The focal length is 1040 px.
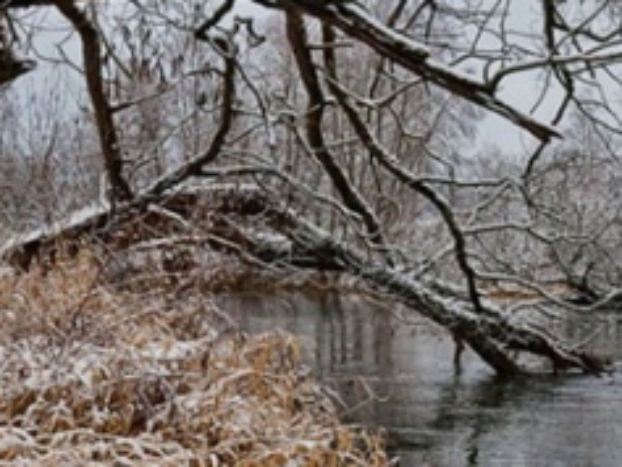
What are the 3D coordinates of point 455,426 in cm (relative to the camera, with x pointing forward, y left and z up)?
(789, -111, -149)

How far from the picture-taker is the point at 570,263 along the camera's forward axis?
10.6 meters

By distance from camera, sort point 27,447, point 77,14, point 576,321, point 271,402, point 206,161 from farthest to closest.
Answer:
point 576,321 > point 206,161 > point 77,14 > point 271,402 > point 27,447

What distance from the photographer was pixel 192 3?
8.87 m

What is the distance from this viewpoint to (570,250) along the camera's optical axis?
11.7m

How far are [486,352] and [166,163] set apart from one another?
4544 mm

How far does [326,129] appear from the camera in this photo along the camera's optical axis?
23.0m

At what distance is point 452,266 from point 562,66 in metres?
7.60

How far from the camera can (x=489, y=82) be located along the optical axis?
5.02 meters

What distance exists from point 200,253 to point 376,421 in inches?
79.6

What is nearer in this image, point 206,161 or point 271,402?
point 271,402

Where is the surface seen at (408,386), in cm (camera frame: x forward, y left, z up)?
(1007, -95, -150)

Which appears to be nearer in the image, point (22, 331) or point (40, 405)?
point (40, 405)

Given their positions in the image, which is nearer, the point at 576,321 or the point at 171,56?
the point at 171,56

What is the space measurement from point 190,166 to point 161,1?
139 centimetres

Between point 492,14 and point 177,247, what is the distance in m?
3.12

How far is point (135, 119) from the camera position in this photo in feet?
43.3

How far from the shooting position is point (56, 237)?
9.51 metres

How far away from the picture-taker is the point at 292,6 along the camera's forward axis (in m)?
5.55

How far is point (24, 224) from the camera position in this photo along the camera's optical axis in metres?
12.9

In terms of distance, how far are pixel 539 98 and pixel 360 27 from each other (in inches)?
60.8

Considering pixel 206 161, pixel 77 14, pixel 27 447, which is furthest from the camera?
pixel 206 161

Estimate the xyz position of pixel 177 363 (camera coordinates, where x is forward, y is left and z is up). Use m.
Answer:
(5.91, 0.74, -0.73)
